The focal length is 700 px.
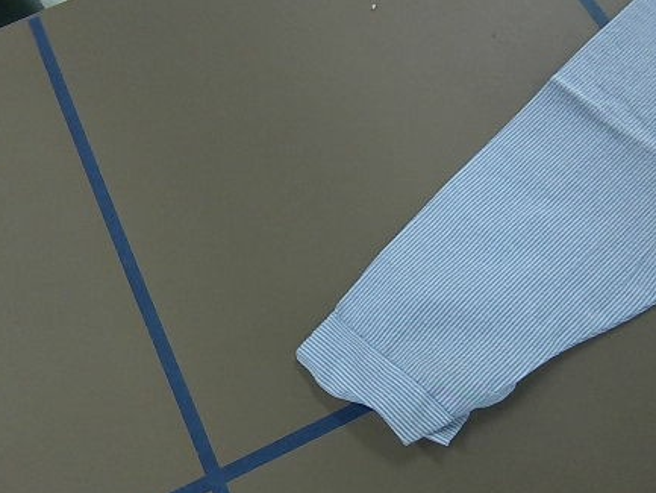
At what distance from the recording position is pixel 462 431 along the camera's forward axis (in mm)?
450

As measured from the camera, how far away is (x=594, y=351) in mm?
461

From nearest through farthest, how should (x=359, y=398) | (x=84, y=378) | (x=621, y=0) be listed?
(x=359, y=398)
(x=84, y=378)
(x=621, y=0)

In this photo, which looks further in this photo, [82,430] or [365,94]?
[365,94]

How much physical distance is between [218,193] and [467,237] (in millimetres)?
183

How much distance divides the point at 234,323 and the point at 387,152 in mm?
168

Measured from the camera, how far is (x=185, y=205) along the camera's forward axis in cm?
51.8

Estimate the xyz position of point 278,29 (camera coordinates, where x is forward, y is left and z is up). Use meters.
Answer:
(0.565, 0.039, 0.171)

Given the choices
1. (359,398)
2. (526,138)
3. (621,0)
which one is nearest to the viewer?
(359,398)

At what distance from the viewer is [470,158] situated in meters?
0.515

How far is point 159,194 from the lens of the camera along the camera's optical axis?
523mm

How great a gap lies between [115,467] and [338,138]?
27.7 cm

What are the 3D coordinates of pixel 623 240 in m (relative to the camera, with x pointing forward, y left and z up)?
(0.485, -0.205, 0.004)

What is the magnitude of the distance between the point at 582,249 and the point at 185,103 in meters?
0.313

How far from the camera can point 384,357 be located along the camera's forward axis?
0.463 metres

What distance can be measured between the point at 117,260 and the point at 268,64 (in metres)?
0.190

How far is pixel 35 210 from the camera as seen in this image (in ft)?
1.726

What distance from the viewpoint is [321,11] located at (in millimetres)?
569

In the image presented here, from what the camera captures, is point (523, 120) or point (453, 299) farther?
point (523, 120)

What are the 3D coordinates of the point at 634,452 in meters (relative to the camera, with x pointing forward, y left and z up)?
(0.436, -0.193, -0.130)

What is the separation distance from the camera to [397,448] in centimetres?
44.9

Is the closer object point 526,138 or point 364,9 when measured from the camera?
point 526,138

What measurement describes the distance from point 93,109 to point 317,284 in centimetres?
22.6
